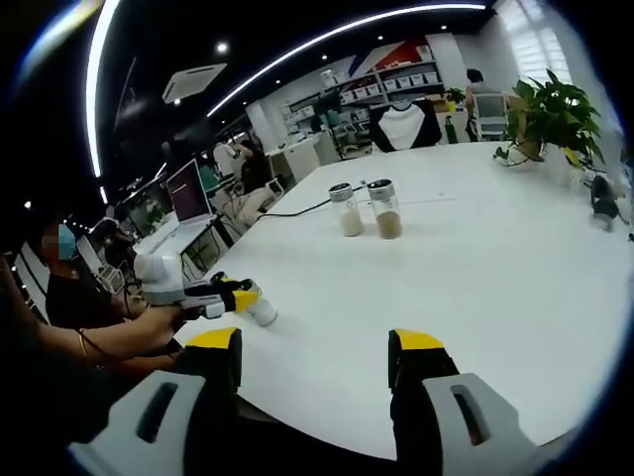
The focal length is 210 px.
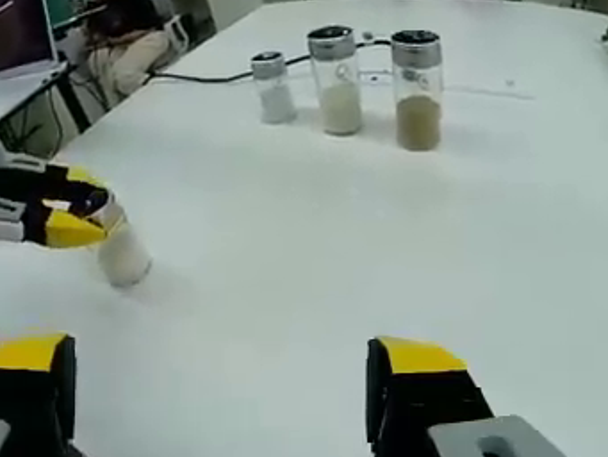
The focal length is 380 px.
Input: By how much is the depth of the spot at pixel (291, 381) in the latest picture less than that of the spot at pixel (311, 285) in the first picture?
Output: 0.176 m
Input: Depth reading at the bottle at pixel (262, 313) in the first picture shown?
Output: 0.356 m
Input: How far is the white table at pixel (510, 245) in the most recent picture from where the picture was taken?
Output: 0.294 m
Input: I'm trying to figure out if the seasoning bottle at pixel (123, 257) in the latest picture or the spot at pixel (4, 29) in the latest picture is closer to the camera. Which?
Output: the seasoning bottle at pixel (123, 257) in the latest picture
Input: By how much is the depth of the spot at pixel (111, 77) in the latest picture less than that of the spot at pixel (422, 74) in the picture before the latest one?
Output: 1.277 m
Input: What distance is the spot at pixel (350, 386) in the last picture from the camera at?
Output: 0.239 m
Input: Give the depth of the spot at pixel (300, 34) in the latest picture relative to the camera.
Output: 0.774 m
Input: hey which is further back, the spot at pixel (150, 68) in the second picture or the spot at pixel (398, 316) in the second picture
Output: the spot at pixel (150, 68) in the second picture
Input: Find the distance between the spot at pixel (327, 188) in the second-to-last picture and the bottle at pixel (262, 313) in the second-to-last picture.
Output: 0.647 m
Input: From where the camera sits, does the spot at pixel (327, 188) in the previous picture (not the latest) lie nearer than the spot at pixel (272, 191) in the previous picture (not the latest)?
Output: yes
